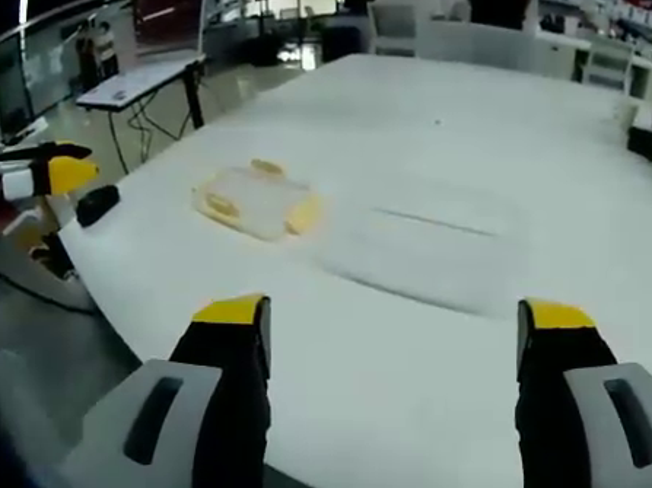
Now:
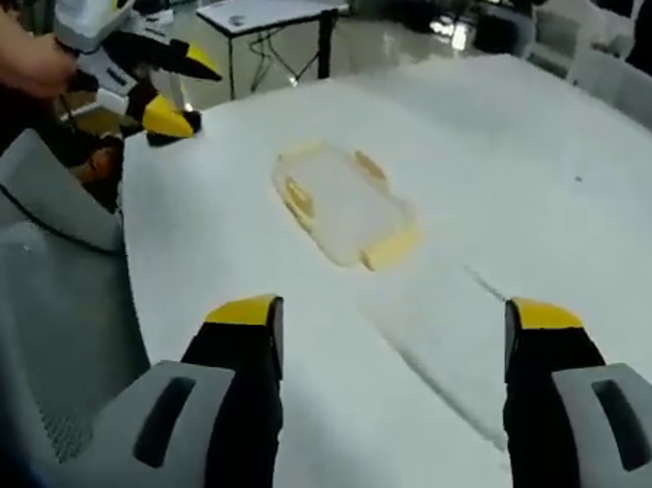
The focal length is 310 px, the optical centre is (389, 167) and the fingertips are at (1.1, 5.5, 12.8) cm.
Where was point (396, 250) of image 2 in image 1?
[312, 215]
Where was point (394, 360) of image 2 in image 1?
[348, 285]
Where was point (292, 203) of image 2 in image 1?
[217, 214]
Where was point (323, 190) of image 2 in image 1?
[237, 198]
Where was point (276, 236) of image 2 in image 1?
[215, 242]
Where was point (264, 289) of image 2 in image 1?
[241, 289]
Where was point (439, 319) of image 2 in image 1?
[369, 247]
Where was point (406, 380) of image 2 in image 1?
[362, 294]
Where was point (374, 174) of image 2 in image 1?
[271, 171]
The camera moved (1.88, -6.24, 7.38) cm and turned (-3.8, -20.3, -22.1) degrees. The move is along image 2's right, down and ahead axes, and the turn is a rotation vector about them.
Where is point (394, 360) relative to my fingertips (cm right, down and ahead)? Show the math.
Match in image 1: (348, 285)
Lens distortion: too large to triangulate
Depth ≈ 20.7 cm
Right of the camera ≈ 0.4 cm
Down from the camera ≈ 15.1 cm
From the fingertips = (right, down, depth) - fingertips = (0.4, 15.1, 20.7) - (1.1, 5.5, 12.8) = (-0.7, 9.6, 7.9) cm
Would the fingertips close on that exact spot? no
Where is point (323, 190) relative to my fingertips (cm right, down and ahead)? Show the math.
Match in image 1: (237, 198)
Lens distortion: significant, but it mostly cancels in the depth
Corrected for the turn = (237, 198) rotated by (3.8, 20.3, 22.1) degrees = (358, 142)
Shift in y = 142 - 190 = -48 px
Pixels from centre = 142 - 167 = -25 px
Depth = (focal length · move down - pixels from centre · move ahead) / shift = (310 · (-6.24) - (-25) · 7.38) / (-48) = (-1934.4 - (-184.5)) / (-48) = -1749.9 / (-48) = 36.5 cm
Right of the camera = (x - centre x) · depth / focal length = (323 - 389) · 36.5 / 310 = -7.8 cm
Down from the camera = (y - centre y) · depth / focal length = (190 - 167) · 36.5 / 310 = 2.7 cm
From the fingertips = (right, down, depth) - fingertips = (-7.8, 2.7, 36.5) - (1.1, 5.5, 12.8) = (-8.9, -2.8, 23.7) cm
Would the fingertips close on that exact spot? no
